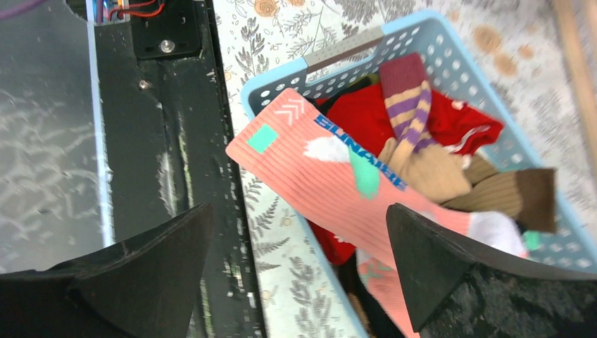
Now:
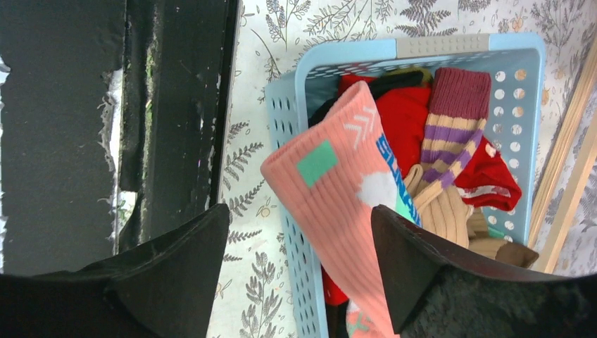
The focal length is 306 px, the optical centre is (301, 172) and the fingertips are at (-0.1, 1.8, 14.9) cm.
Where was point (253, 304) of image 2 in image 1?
[302, 307]
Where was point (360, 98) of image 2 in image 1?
[284, 94]
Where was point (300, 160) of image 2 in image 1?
[248, 139]
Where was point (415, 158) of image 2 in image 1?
[385, 134]
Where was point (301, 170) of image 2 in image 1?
[251, 144]
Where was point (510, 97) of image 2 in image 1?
[445, 58]
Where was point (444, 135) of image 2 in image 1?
[401, 108]
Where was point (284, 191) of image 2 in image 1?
[242, 159]
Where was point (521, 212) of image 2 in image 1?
[515, 140]
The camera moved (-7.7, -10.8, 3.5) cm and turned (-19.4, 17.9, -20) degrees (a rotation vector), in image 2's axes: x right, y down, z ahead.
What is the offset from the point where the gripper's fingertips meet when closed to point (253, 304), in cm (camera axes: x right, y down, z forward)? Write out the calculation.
In image 1: (302, 307)
Lens distortion: small
Without the rotation = (302, 307) rotated by (19.4, -17.9, 20) degrees = (180, 178)
Shift in y = 178 - 304 = -126 px
Pixels from centre = 178 - 172 = 6 px
Depth = (focal length * move down - pixels from centre * move ahead) / shift = (306 * (-10.8) - 6 * 3.5) / (-126) = (-3304.8 - 21) / (-126) = -3325.8 / (-126) = 26.4 cm
Right of the camera = (x - centre x) * depth / focal length = (253 - 301) * 26.4 / 306 = -4.1 cm
Down from the camera = (y - centre y) * depth / focal length = (304 - 172) * 26.4 / 306 = 11.4 cm
Offset = (right, down, depth) - fingertips = (-4.1, 11.4, 26.4) - (-0.1, 1.8, 14.9) = (-4.0, 9.6, 11.5) cm
Between the fingers? no
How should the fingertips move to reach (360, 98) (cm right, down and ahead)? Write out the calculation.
In image 1: (284, 94)
Lens distortion: small
Without the rotation = (284, 94) rotated by (19.4, -17.9, 20) degrees = (229, -60)
Shift in y = -60 - 98 = -158 px
Pixels from centre = -60 - 172 = -232 px
Depth = (focal length * move down - pixels from centre * move ahead) / shift = (306 * (-10.8) - (-232) * 3.5) / (-158) = (-3304.8 - (-812)) / (-158) = -2492.8 / (-158) = 15.8 cm
Right of the camera = (x - centre x) * depth / focal length = (360 - 301) * 15.8 / 306 = 3.0 cm
Down from the camera = (y - centre y) * depth / focal length = (98 - 172) * 15.8 / 306 = -3.8 cm
Offset = (right, down, depth) - fingertips = (3.0, -3.8, 15.8) - (-0.1, 1.8, 14.9) = (3.1, -5.6, 0.9) cm
Between the fingers? no
